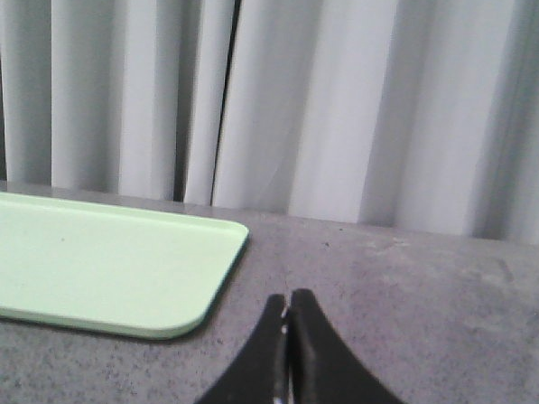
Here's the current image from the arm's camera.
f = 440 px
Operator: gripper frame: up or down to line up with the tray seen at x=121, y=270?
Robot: down
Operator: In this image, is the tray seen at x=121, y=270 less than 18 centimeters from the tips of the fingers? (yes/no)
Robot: no
